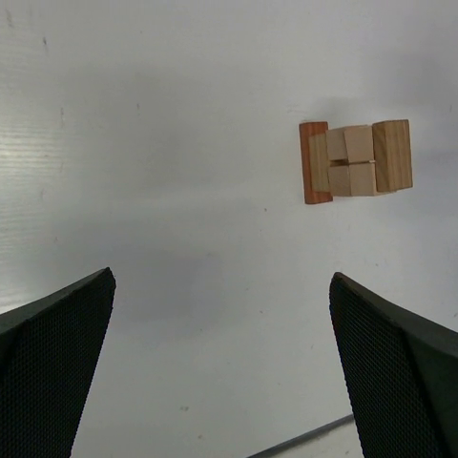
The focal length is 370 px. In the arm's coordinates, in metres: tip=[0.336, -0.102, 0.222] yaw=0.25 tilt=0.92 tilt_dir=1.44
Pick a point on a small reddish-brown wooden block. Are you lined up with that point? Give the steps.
Small reddish-brown wooden block: pixel (308, 129)
Where the gripper would land if lowered vertically: (127, 238)
Offset right in the image ≈ 0.189 m
Offset up in the image ≈ 0.116 m
Image right, in the arm's axes = (cos(yaw), sin(yaw)) = (cos(0.25), sin(0.25)) = (0.969, 0.247)
Image up, in the arm's axes = (-sin(yaw), cos(yaw)) = (-0.247, 0.969)
Move = offset right × image right + offset up × image up = 0.189 × (0.969, 0.247) + 0.116 × (-0.247, 0.969) = (0.154, 0.159) m
Target = tip + move = (0.336, -0.102) + (0.154, 0.159) = (0.490, 0.057) m
Length of the move = √(0.154² + 0.159²) = 0.221 m
Lined up (within 0.02 m)? 0.221 ≥ 0.02, so no
